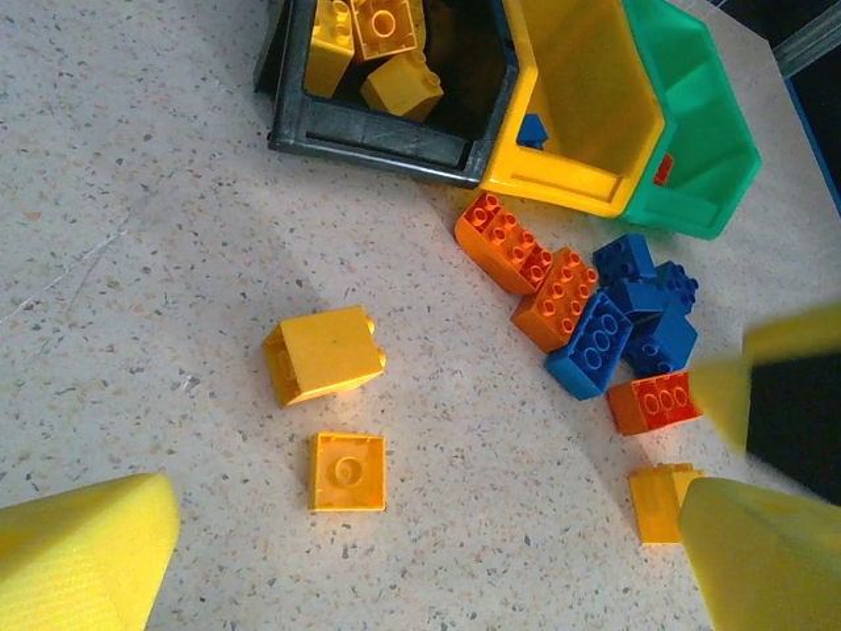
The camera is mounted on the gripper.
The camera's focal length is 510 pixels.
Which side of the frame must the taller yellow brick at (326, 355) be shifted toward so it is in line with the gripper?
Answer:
right
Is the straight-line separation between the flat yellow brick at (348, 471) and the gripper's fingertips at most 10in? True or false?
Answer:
true
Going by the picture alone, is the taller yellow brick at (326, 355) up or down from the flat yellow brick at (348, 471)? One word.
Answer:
up
